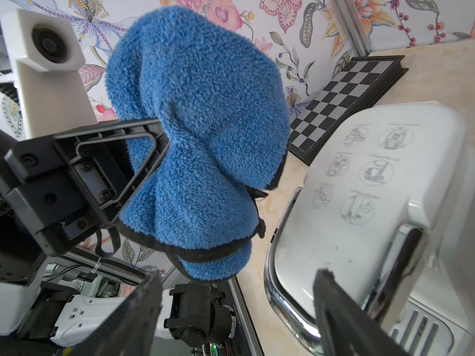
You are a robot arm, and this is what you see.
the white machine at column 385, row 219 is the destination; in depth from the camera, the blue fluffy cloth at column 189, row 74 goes farther
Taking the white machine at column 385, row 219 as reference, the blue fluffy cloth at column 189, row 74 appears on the left side in the photo.
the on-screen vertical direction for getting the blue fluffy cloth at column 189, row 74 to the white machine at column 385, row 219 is down
